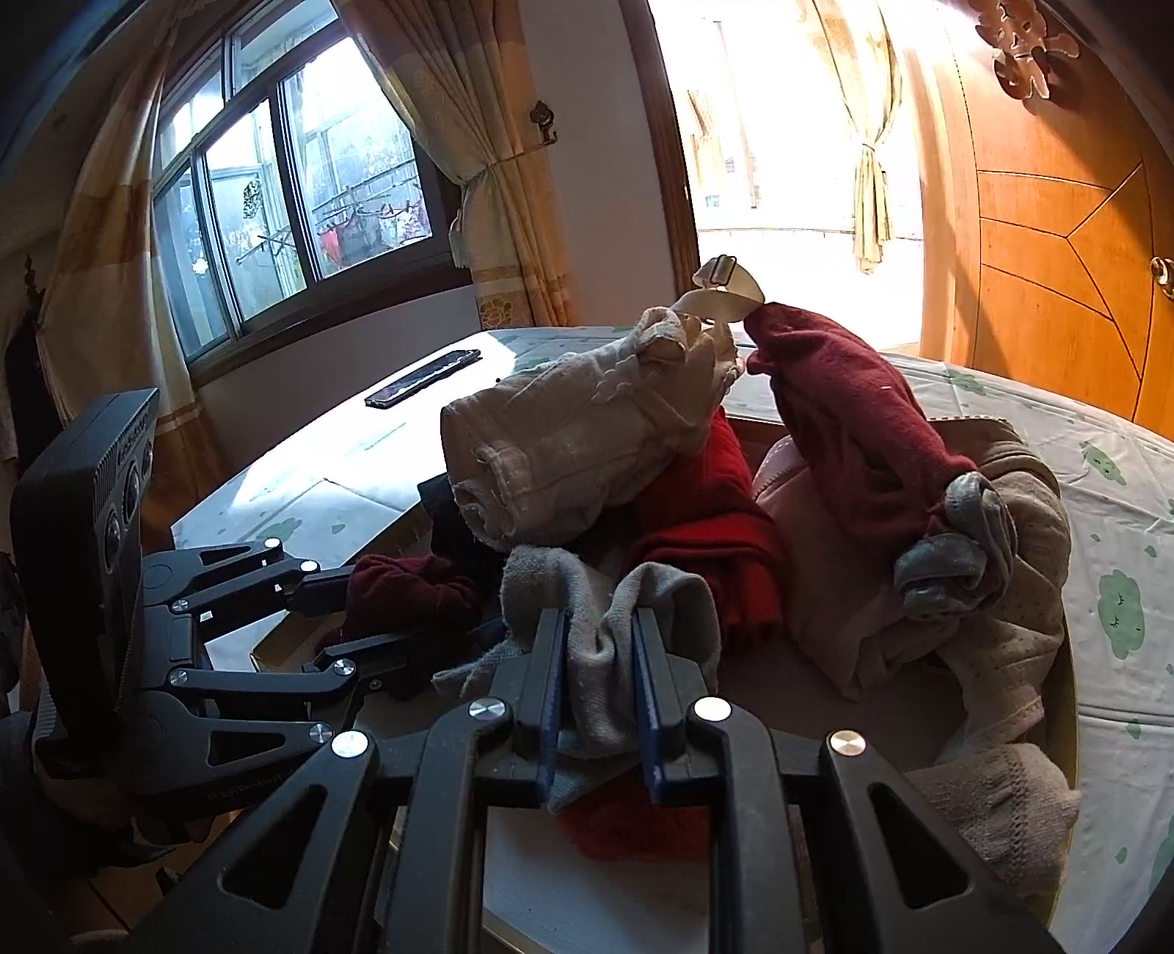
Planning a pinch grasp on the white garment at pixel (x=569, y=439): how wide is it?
Maybe 0.062 meters.
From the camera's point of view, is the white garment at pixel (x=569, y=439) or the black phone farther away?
Looks like the black phone.
